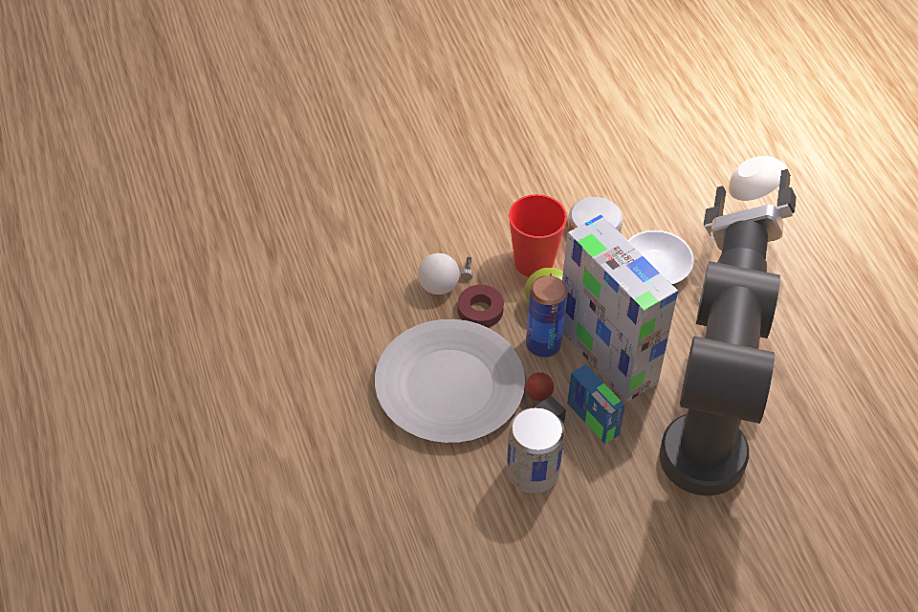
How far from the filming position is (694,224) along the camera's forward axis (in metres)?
2.25

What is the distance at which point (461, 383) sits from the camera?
6.723 ft

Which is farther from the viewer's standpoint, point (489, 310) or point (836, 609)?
point (489, 310)

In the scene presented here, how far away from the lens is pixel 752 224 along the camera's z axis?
2.04 meters

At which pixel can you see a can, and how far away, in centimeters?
(535, 449), 185.7 centimeters

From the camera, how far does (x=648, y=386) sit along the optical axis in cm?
204.6

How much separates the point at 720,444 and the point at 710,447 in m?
0.01

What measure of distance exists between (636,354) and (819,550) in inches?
14.08

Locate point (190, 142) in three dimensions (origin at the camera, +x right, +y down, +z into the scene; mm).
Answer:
(-447, -273, 2349)

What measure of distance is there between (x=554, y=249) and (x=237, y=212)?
1.695 feet

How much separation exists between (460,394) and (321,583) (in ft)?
1.15

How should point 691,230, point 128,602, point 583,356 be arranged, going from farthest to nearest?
1. point 691,230
2. point 583,356
3. point 128,602

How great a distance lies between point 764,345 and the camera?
6.900 ft

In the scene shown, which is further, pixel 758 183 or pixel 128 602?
pixel 758 183

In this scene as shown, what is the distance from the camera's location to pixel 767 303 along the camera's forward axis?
6.314 ft

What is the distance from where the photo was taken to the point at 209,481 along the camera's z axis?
1949mm

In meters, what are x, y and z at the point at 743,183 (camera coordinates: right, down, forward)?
(0.433, -0.187, 2.146)

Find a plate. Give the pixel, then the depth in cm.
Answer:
(449, 381), 205.2 cm

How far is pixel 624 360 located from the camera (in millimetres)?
1979
